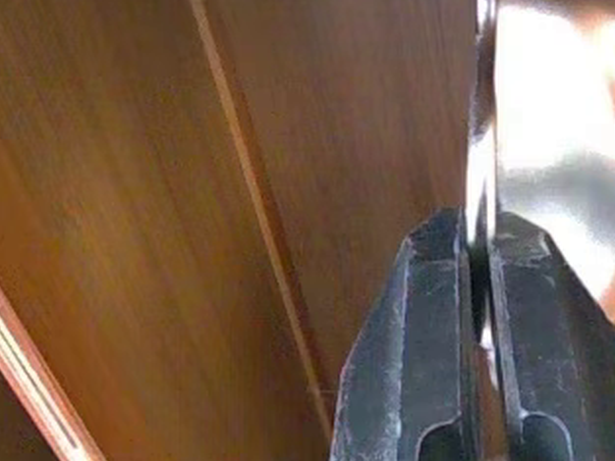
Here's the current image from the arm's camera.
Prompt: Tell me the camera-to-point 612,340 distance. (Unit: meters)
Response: Approximately 0.081m.

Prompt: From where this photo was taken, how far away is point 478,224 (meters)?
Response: Approximately 0.101m.

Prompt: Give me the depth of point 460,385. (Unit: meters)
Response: Approximately 0.076m.

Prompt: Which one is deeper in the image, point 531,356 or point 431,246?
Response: Point 431,246.

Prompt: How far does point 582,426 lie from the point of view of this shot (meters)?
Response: Approximately 0.071m.

